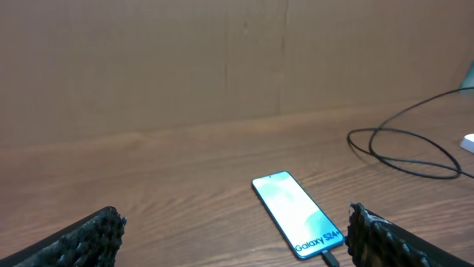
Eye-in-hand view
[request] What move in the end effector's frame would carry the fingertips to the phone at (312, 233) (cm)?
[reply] 10.4 to the right, 19.9 down, 16.8 forward
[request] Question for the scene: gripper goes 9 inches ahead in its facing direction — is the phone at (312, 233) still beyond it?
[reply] no
